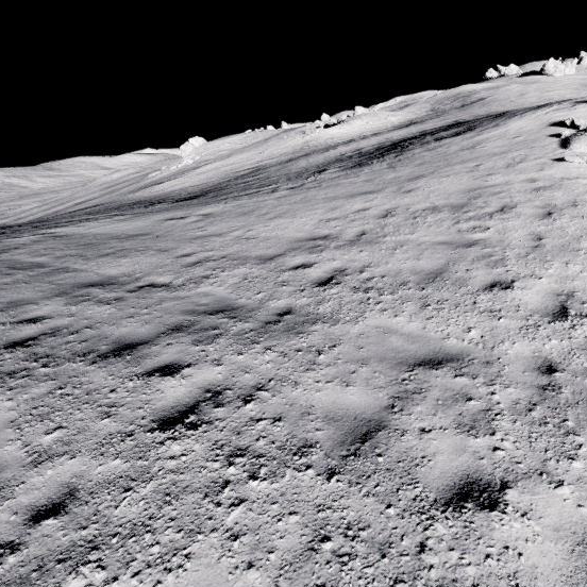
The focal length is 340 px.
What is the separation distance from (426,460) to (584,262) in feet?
17.9

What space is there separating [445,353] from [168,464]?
3.84 meters

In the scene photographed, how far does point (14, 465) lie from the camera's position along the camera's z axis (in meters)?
3.91

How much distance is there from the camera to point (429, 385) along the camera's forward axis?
14.4 ft

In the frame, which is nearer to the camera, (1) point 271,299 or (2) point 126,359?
(2) point 126,359

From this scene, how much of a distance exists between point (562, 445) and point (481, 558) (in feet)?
5.17

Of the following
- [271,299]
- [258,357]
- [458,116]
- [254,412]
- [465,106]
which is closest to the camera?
[254,412]

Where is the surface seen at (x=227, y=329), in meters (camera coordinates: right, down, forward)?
(-1.18, 0.62, 6.16)

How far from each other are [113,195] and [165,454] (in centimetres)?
5729

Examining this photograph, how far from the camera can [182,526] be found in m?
3.17

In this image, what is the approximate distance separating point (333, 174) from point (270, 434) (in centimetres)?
1641

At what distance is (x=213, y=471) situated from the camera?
11.9 ft

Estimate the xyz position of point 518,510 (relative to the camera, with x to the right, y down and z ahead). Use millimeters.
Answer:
(1938, 1861, 2966)

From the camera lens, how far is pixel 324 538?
296 cm

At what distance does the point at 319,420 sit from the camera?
13.4ft

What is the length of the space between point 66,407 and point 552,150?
53.2 ft

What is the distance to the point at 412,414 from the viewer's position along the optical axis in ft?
13.2

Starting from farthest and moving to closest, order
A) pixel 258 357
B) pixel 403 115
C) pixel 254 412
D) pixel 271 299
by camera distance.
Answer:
pixel 403 115, pixel 271 299, pixel 258 357, pixel 254 412

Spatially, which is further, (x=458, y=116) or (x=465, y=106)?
(x=465, y=106)

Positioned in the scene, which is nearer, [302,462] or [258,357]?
[302,462]

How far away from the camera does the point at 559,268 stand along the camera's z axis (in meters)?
6.19

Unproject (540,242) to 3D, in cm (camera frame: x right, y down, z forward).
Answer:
(534, -110, 712)

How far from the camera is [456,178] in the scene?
39.1 ft
